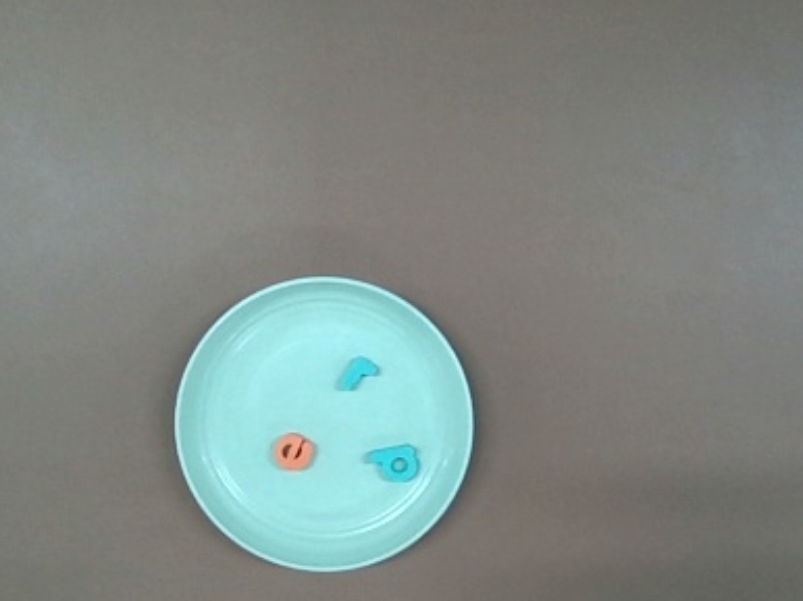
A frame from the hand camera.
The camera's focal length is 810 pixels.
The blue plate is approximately twenty centimetres in width.
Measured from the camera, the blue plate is fifty-five centimetres away.
